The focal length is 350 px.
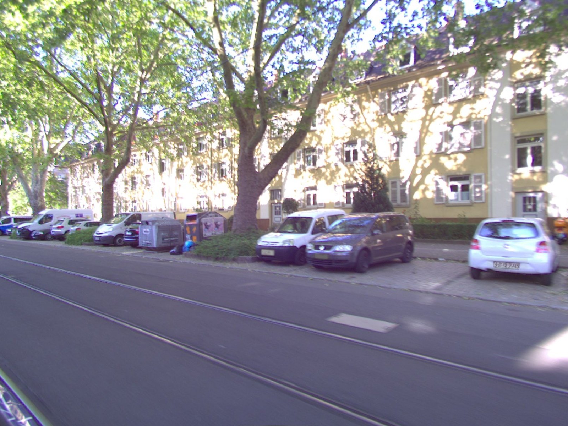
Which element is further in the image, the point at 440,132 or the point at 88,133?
the point at 88,133

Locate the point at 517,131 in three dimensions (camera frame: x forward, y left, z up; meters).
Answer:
(18.51, -12.07, 4.06)

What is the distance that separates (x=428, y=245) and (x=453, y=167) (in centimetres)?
661

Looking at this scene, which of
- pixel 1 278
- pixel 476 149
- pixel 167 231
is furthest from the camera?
pixel 476 149

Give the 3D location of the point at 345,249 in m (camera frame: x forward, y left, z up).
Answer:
(9.58, -1.65, -0.94)

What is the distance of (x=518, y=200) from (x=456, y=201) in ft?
9.57

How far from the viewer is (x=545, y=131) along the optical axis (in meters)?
17.8

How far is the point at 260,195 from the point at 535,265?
32.4 feet

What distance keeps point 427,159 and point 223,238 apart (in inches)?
549

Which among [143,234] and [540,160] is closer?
[143,234]

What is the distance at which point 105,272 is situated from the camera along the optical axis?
1000 centimetres

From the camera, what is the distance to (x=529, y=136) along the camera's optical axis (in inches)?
755

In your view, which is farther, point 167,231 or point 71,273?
point 167,231

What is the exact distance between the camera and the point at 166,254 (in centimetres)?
1547

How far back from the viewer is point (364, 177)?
69.0 feet

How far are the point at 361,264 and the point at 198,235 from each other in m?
8.23

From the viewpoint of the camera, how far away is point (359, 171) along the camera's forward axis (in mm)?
21278

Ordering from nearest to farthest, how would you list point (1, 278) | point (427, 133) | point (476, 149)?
point (1, 278) < point (476, 149) < point (427, 133)

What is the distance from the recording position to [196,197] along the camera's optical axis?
3612 cm

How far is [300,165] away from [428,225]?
1209 centimetres

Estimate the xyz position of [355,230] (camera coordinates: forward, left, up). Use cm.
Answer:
(1018, -205, -49)

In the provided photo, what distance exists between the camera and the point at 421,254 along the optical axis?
12.6 metres

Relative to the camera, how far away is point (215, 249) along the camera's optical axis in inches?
518
